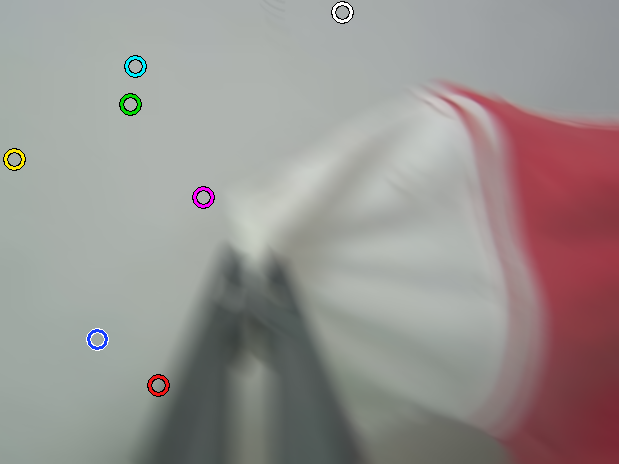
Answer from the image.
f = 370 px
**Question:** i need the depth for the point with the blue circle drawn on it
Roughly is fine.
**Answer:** about 21 inches

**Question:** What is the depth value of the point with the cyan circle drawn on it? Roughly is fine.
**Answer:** about 18 inches

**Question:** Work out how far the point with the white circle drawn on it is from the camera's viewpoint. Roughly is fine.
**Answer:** about 20 inches

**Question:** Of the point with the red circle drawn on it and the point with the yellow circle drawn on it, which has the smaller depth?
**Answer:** the point with the yellow circle drawn on it

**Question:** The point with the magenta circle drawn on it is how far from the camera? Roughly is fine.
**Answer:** about 21 inches

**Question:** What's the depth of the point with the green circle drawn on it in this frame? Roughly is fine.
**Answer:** about 18 inches

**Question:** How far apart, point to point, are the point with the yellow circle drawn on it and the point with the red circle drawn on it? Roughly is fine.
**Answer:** about 16 inches

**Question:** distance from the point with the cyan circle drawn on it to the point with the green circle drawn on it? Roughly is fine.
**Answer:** about 2 inches

